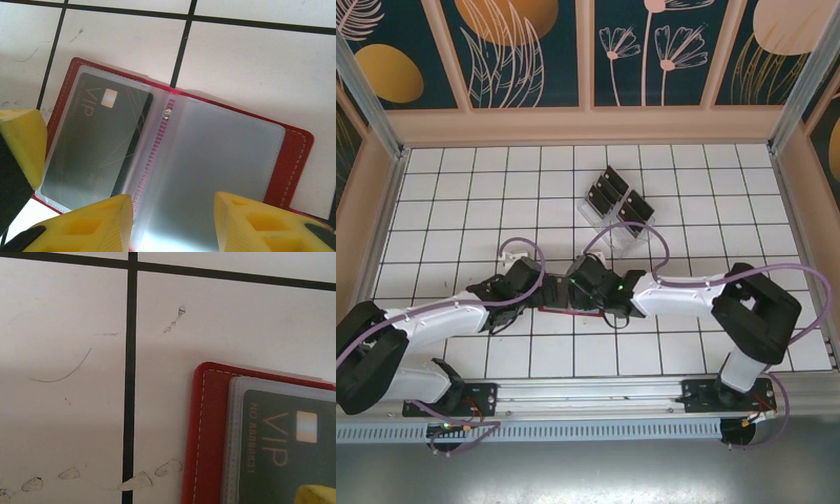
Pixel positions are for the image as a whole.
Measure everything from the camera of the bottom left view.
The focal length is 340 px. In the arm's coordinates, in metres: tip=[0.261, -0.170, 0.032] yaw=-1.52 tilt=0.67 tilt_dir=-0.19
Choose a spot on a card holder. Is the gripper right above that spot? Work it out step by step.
Card holder: pixel (206, 463)
Where the gripper would land: (115, 488)
Offset right in the picture ≈ 0.032 m
Offset up in the picture ≈ 0.009 m
Picture right, in the arm's axes = (cos(yaw), sin(yaw)) = (cos(-1.52), sin(-1.52)) = (0.051, -0.999)
Picture up, in the arm's axes = (-sin(yaw), cos(yaw)) = (0.999, 0.051)
Move = offset right × picture right + offset up × picture up = 0.032 × (0.051, -0.999) + 0.009 × (0.999, 0.051) = (0.011, -0.032) m
New position = tip + move = (0.261, -0.170) + (0.011, -0.032) = (0.272, -0.202) m
Distance to move = √(0.011² + (-0.032)²) = 0.034 m
Lined up (within 0.02 m)? 0.034 ≥ 0.02, so no
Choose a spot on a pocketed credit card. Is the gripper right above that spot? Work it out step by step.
Pocketed credit card: pixel (303, 454)
Where the gripper would land: (115, 488)
Offset right in the picture ≈ 0.068 m
Offset up in the picture ≈ 0.013 m
Picture right, in the arm's axes = (cos(yaw), sin(yaw)) = (cos(-1.52), sin(-1.52)) = (0.051, -0.999)
Picture up, in the arm's axes = (-sin(yaw), cos(yaw)) = (0.999, 0.051)
Move = offset right × picture right + offset up × picture up = 0.068 × (0.051, -0.999) + 0.013 × (0.999, 0.051) = (0.016, -0.067) m
New position = tip + move = (0.261, -0.170) + (0.016, -0.067) = (0.277, -0.237) m
Distance to move = √(0.016² + (-0.067)²) = 0.069 m
Lined up (within 0.02 m)? 0.069 ≥ 0.02, so no
